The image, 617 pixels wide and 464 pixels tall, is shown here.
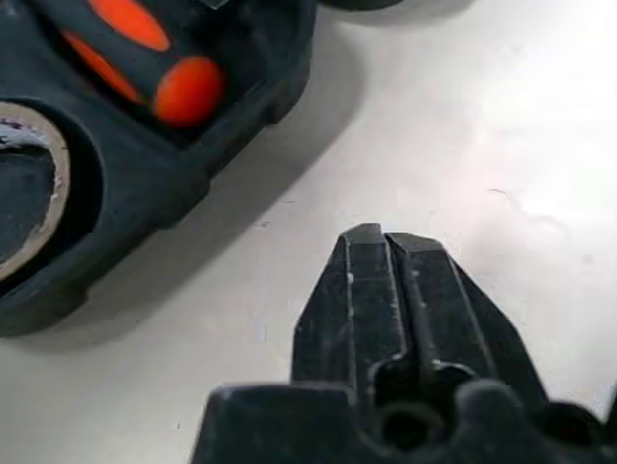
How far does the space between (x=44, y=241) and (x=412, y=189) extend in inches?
3.67

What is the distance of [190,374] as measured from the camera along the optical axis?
0.445 feet

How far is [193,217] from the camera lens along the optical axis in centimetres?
15.1

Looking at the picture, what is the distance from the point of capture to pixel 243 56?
166 millimetres

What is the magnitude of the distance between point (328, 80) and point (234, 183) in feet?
0.14

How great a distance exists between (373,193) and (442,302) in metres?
0.08

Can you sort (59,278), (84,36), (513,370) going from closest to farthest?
(513,370) < (59,278) < (84,36)

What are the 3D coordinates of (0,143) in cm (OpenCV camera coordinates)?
(-8.2, -2.4, 15.1)

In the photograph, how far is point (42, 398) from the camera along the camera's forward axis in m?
0.14

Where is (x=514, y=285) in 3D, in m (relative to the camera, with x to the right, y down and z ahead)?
(0.054, 0.014, 0.138)

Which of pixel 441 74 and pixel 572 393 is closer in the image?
pixel 572 393

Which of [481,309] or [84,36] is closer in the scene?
[481,309]

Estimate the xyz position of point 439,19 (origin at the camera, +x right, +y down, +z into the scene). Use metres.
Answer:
(0.042, -0.068, 0.171)

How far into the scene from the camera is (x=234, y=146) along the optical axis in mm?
146

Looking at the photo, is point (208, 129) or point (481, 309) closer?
point (481, 309)

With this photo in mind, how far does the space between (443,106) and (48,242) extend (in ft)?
0.37

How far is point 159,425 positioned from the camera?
0.13 meters

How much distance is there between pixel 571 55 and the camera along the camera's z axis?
0.538 ft

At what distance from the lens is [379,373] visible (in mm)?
64

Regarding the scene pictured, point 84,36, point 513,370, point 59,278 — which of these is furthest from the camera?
point 84,36

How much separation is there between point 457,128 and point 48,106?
115mm

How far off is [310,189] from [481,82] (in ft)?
0.21

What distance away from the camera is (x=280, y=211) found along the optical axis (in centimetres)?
15.0
